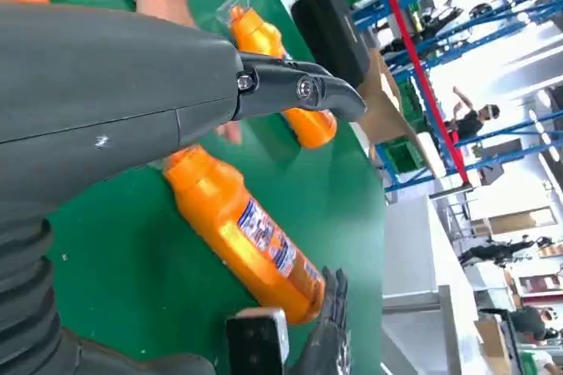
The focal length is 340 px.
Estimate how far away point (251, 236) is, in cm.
37.7
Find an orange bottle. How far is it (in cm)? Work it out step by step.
Location: (220, 208)
Edge pixels: (219, 256), (268, 215)
Apparent span = √((268 - 219)² + (256 - 215)²) = 64 px
Real span ≈ 7.3 cm
Distance from the camera = focal length × real span / apparent span = 340 × 7.3 / 64 = 38.8 cm
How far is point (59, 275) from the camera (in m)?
0.262
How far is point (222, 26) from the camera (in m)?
0.520
